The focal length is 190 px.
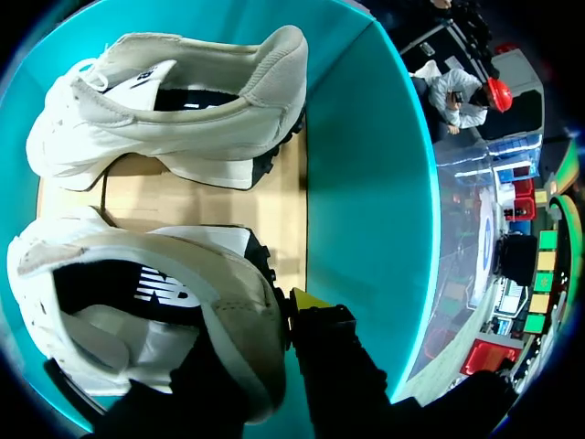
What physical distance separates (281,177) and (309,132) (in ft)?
0.20

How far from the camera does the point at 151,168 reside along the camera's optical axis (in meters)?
0.14

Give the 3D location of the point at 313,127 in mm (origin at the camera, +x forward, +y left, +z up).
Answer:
(183, -28, 94)

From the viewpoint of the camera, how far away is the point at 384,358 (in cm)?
8.2

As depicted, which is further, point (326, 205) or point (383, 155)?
point (326, 205)

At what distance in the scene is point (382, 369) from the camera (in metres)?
0.08

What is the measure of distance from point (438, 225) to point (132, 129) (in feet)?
0.51

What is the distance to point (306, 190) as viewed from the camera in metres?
0.20

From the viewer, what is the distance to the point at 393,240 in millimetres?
92

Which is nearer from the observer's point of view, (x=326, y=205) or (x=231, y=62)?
(x=231, y=62)

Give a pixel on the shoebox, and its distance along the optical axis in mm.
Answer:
[366,182], 114 mm

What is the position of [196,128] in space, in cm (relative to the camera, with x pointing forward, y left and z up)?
(8.0, 4.3, 4.4)

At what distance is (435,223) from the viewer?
69 millimetres

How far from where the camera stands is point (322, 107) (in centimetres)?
16.3

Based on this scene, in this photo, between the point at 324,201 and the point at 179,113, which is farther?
the point at 324,201

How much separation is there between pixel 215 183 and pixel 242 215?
0.04 meters

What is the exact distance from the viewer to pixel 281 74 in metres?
0.07

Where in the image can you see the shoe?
(101, 252)

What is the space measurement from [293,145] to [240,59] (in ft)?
0.37
